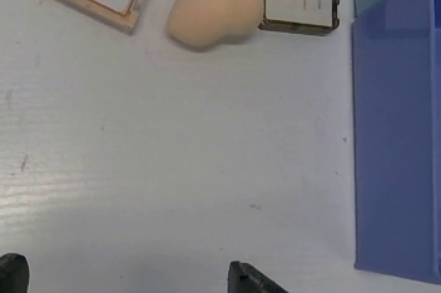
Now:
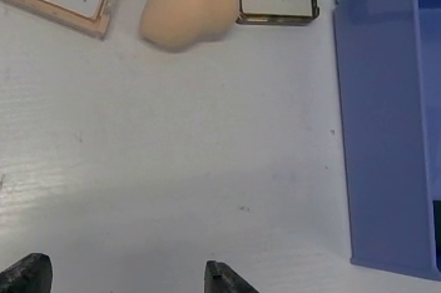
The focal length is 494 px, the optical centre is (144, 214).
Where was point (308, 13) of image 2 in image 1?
[328, 23]
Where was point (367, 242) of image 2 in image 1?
[372, 247]
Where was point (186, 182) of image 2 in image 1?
[200, 176]
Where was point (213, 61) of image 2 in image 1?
[234, 63]
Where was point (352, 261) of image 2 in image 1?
[356, 265]
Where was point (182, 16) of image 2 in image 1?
[208, 17]
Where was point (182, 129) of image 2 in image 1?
[200, 125]
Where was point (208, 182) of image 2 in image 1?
[222, 178]
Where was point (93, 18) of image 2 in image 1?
[123, 13]
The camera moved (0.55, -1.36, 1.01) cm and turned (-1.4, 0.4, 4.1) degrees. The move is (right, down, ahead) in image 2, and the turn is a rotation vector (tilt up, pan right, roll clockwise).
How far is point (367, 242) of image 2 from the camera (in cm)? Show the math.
Same point in image 1: (372, 247)
Lens distortion: small
Without the rotation = (372, 247) rotated by (1.4, -0.4, -4.1) degrees = (369, 219)
Disparity in y = 219 - 242 = -23 px
Pixels from centre = 219 - 214 = 5 px
Depth = (focal length * move down - pixels from centre * move ahead) / disparity = (494 * (-1.36) - 5 * 1.01) / (-23) = (-671.84 - 5.05) / (-23) = -676.89 / (-23) = 29.4 cm
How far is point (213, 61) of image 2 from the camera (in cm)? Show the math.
Same point in image 1: (234, 63)
Lens distortion: small
Without the rotation = (234, 63) rotated by (1.4, -0.4, -4.1) degrees = (220, 44)
Disparity in y = 44 - 61 = -17 px
Pixels from centre = 44 - 214 = -170 px
Depth = (focal length * move down - pixels from centre * move ahead) / disparity = (494 * (-1.36) - (-170) * 1.01) / (-17) = (-671.84 - (-171.7)) / (-17) = -500.14 / (-17) = 29.4 cm
